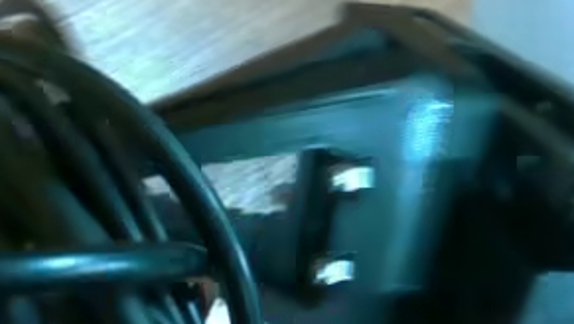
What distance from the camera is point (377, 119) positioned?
0.118 metres

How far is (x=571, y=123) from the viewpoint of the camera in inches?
4.54

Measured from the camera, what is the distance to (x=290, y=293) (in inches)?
5.28

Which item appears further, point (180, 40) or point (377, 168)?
point (180, 40)

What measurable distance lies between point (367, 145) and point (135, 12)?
0.223 m

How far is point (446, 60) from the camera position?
12.7 cm

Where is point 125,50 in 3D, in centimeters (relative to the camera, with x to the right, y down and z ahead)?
(-7.9, -5.4, 30.5)

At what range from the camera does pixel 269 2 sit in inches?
15.07

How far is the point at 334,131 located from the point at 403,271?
33mm

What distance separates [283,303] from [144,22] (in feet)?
0.718

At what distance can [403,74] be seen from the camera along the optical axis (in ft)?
0.396

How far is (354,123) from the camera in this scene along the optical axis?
119 mm

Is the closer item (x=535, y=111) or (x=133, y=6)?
(x=535, y=111)

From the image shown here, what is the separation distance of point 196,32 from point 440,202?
239mm

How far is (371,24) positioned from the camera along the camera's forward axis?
14.2 cm

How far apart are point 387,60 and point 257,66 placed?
1.08 inches

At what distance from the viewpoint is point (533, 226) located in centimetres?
11.5

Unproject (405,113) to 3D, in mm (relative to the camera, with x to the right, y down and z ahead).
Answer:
(21, -9, 118)

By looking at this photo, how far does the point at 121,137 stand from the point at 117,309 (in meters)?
0.024

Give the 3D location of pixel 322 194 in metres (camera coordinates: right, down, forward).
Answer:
(0.007, 0.006, 0.126)
